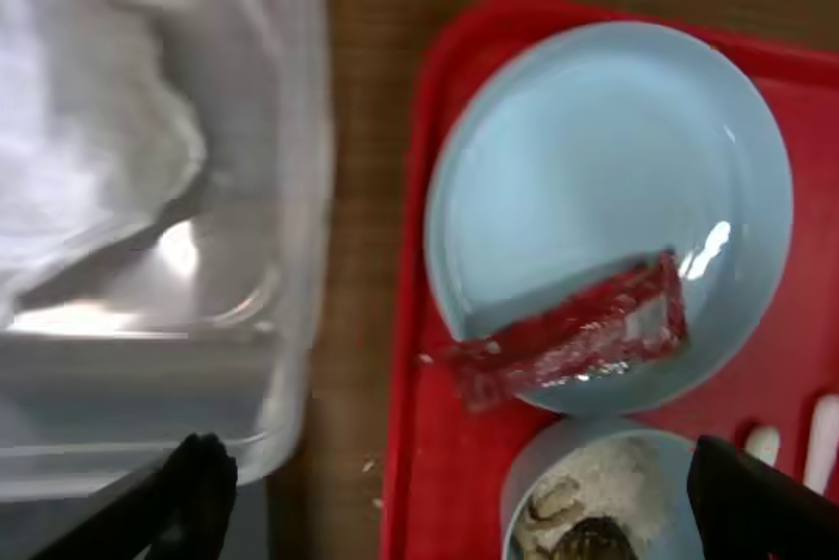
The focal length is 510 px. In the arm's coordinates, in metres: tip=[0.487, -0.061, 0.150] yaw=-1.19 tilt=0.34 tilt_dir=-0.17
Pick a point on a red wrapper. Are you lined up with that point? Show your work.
Red wrapper: pixel (569, 336)
Where the gripper would land: (403, 300)
Offset right in the image ≈ 0.075 m
Offset up in the image ≈ -0.015 m
Image right, in the arm's axes = (cos(yaw), sin(yaw)) = (cos(-1.19), sin(-1.19)) = (0.372, -0.928)
Image up, in the arm's axes = (-sin(yaw), cos(yaw)) = (0.928, 0.372)
Move = offset right × image right + offset up × image up = 0.075 × (0.372, -0.928) + (-0.015) × (0.928, 0.372) = (0.014, -0.075) m
New position = tip + move = (0.487, -0.061) + (0.014, -0.075) = (0.501, -0.136) m
Length of the move = √(0.014² + (-0.075)²) = 0.076 m
Lined up (within 0.02 m)? 0.076 ≥ 0.02, so no
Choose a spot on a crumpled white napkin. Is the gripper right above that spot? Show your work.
Crumpled white napkin: pixel (58, 156)
Where the gripper would land: (403, 300)
Offset right in the image ≈ -0.121 m
Offset up in the image ≈ 0.061 m
Image right, in the arm's axes = (cos(yaw), sin(yaw)) = (cos(-1.19), sin(-1.19)) = (0.372, -0.928)
Image up, in the arm's axes = (-sin(yaw), cos(yaw)) = (0.928, 0.372)
Move = offset right × image right + offset up × image up = -0.121 × (0.372, -0.928) + 0.061 × (0.928, 0.372) = (0.012, 0.135) m
New position = tip + move = (0.487, -0.061) + (0.012, 0.135) = (0.499, 0.074) m
Length of the move = √(0.012² + 0.135²) = 0.136 m
Lined up (within 0.02 m)? 0.136 ≥ 0.02, so no
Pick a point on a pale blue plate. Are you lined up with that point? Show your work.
Pale blue plate: pixel (609, 171)
Where the gripper would land: (403, 300)
Offset right in the image ≈ 0.102 m
Offset up in the image ≈ 0.061 m
Image right, in the arm's axes = (cos(yaw), sin(yaw)) = (cos(-1.19), sin(-1.19)) = (0.372, -0.928)
Image up, in the arm's axes = (-sin(yaw), cos(yaw)) = (0.928, 0.372)
Move = offset right × image right + offset up × image up = 0.102 × (0.372, -0.928) + 0.061 × (0.928, 0.372) = (0.095, -0.072) m
New position = tip + move = (0.487, -0.061) + (0.095, -0.072) = (0.582, -0.133) m
Length of the move = √(0.095² + (-0.072)²) = 0.119 m
Lined up (within 0.02 m)? 0.119 ≥ 0.02, so no
